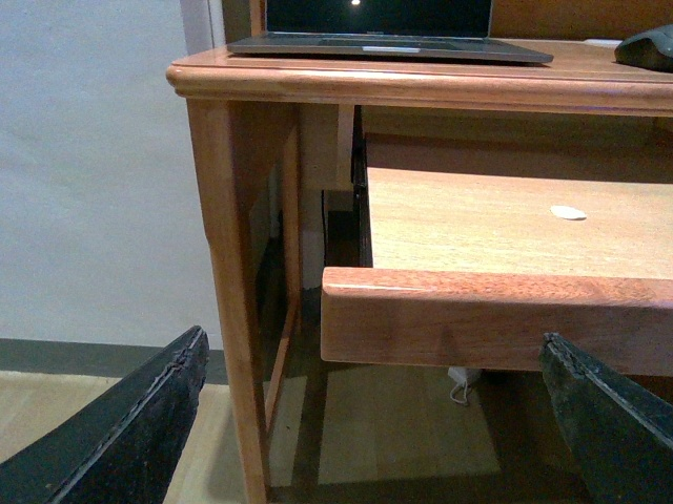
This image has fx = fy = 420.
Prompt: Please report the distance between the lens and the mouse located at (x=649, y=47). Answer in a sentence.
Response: It's roughly 39.5 cm from the lens.

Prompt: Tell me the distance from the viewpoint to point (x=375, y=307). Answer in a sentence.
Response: The camera is 19.1 cm from point (x=375, y=307).

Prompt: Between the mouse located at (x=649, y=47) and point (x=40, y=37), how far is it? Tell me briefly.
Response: Best guess: 76.6 cm.

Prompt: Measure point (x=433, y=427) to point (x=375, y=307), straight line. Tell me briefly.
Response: 80.3 cm

